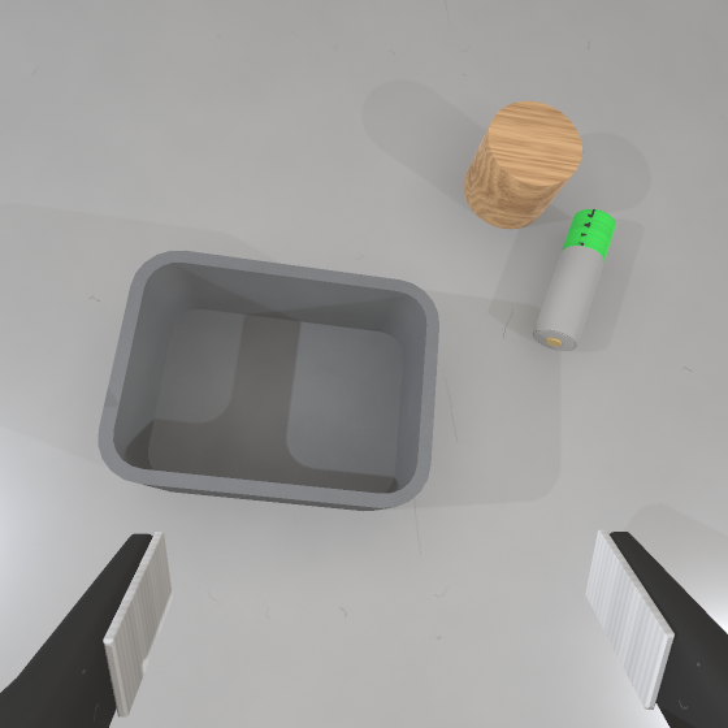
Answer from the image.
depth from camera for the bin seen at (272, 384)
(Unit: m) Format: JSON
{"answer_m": 0.262}
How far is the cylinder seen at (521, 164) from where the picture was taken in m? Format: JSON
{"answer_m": 0.264}
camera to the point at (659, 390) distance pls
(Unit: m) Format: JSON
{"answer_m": 0.286}
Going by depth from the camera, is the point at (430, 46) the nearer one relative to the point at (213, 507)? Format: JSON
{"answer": false}
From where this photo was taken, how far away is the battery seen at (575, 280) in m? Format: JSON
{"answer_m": 0.274}
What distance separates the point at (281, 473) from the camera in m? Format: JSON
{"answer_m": 0.252}
